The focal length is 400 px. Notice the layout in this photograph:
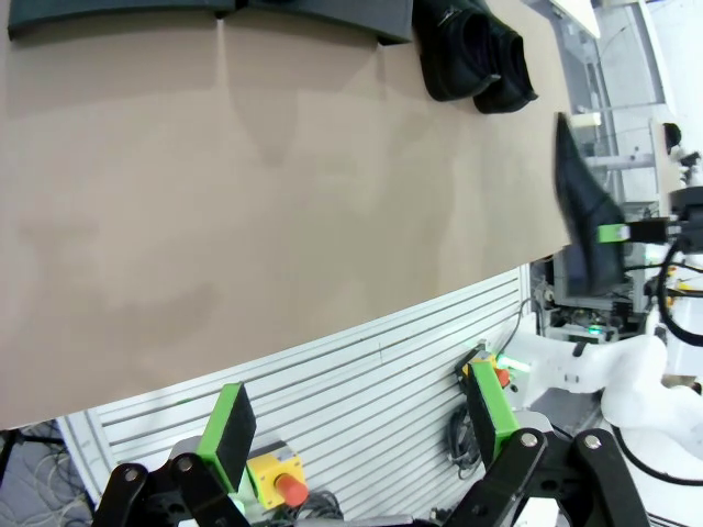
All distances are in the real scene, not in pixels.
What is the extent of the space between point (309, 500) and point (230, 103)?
2.040 ft

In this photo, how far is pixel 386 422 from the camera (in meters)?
0.72

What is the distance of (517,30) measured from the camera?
70.5cm

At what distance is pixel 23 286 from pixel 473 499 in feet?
1.21

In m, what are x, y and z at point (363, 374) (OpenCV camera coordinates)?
(0.017, 0.182, 0.677)

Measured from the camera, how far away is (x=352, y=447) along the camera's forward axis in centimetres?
67.4

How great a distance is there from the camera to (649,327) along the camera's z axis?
190.6 cm

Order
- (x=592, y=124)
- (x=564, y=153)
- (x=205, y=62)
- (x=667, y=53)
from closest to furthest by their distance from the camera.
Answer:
(x=205, y=62) < (x=564, y=153) < (x=592, y=124) < (x=667, y=53)

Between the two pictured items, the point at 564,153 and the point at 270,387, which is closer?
the point at 564,153

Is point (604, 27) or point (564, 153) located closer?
point (564, 153)

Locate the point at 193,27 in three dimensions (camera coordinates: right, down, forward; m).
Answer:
(-0.165, -0.250, 0.337)

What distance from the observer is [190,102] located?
1.138 ft

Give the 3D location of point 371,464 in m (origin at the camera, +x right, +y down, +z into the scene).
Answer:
(0.036, 0.375, 0.705)

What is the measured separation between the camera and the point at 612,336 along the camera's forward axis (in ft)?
7.70

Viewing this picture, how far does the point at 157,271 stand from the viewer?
0.34 metres

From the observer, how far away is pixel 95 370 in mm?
306

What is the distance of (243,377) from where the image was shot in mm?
546

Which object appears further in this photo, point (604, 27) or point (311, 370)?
point (604, 27)

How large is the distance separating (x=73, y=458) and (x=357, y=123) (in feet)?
1.89

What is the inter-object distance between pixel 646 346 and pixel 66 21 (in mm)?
1062

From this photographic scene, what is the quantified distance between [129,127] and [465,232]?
19.13 inches

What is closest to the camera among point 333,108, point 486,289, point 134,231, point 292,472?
point 134,231

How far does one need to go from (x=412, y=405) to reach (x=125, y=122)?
689 millimetres
